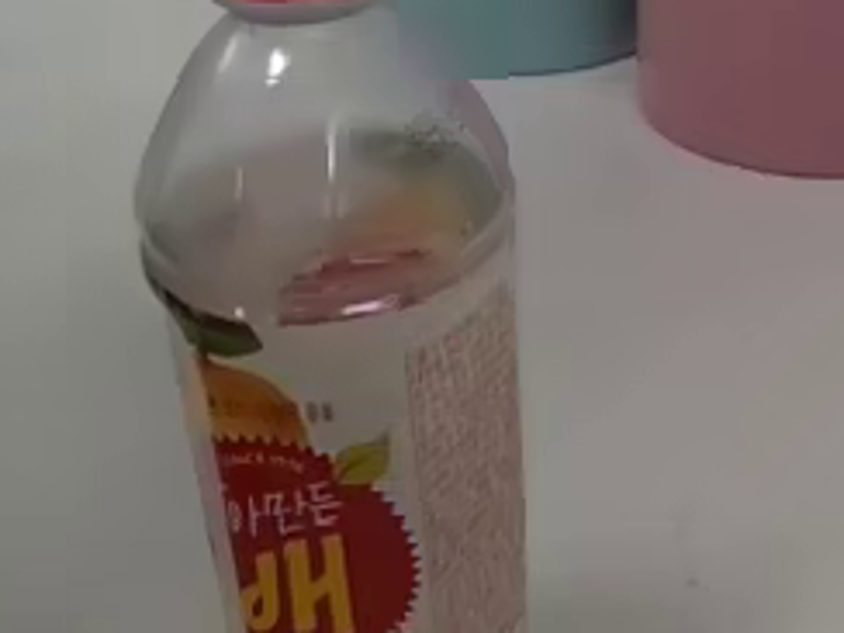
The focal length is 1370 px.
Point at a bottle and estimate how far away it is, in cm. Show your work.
Position in the image: (337, 358)
Opposite edges: (171, 335), (513, 323)
Apparent size = √((513 - 171)² + (335 - 323)²) = 342 px
Actual size ≈ 6.1 cm
Depth = focal length · actual size / apparent size = 1370 · 6.1 / 342 = 24.4 cm
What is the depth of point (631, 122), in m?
0.596
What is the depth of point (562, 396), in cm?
43.2
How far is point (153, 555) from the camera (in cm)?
37.9
